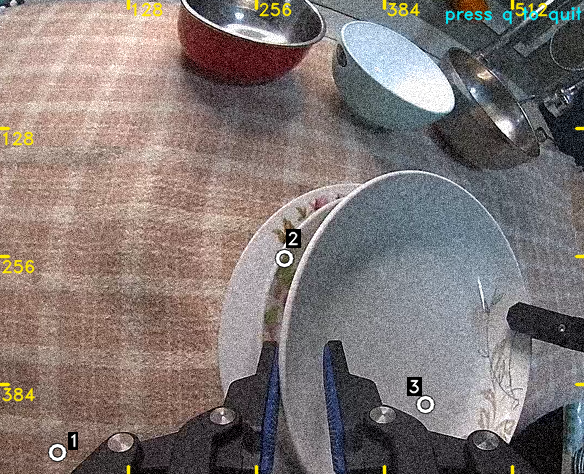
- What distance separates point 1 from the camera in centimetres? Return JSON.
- {"estimate_cm": 11.2}
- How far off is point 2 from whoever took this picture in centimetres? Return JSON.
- {"estimate_cm": 15.2}
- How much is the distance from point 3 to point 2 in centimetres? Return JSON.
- {"estimate_cm": 11.2}
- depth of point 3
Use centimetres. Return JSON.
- {"estimate_cm": 15.7}
